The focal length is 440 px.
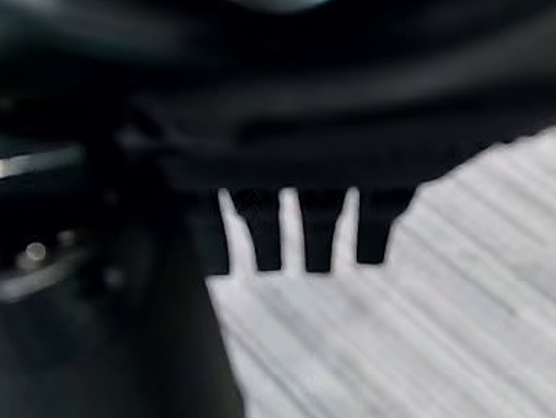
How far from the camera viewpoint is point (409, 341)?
591 mm

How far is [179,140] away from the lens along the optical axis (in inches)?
2.59

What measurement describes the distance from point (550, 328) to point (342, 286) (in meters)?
0.291

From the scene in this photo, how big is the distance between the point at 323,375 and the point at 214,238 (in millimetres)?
544

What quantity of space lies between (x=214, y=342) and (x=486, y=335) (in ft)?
1.930

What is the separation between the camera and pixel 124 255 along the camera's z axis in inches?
2.58

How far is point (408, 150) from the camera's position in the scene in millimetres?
68

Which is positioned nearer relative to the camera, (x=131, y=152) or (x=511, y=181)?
(x=131, y=152)

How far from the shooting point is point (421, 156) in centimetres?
7.0

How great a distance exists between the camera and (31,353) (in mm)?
61

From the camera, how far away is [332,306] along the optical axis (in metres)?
0.646

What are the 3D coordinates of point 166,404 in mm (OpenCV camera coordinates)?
(-19, 32, 71)

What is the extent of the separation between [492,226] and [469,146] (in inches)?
25.03

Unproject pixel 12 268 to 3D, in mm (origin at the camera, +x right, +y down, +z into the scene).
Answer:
(-38, 9, 65)

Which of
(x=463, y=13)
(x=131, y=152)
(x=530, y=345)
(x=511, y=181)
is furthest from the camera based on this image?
(x=511, y=181)

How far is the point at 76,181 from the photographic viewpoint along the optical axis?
6.6cm

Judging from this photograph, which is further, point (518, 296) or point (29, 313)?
point (518, 296)

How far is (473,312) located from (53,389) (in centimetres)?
61.7

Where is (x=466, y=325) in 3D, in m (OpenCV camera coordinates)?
(0.264, 0.162, 0.580)

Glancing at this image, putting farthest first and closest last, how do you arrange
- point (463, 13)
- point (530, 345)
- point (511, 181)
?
1. point (511, 181)
2. point (530, 345)
3. point (463, 13)

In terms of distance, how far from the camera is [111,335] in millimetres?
64

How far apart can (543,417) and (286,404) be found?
34.1 centimetres
